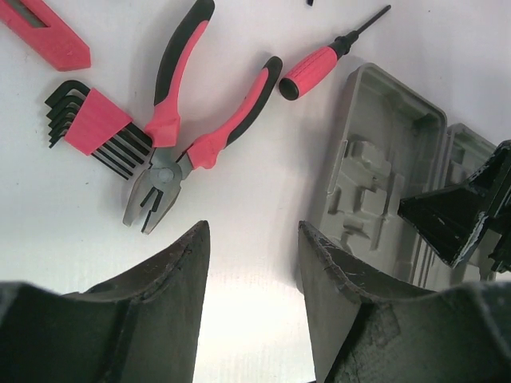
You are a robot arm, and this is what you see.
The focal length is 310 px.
Estimate the straight-line distance from the gripper tips to the pliers.
1) 0.08 m
2) 0.04 m
1
Do you need to move left to be aligned with the screwdriver?
1) No
2) Yes
1
Report the distance the screwdriver lies ahead of the fingertips along the gripper's heading.
1) 0.15 m
2) 0.27 m
3) 0.08 m
4) 0.05 m
1
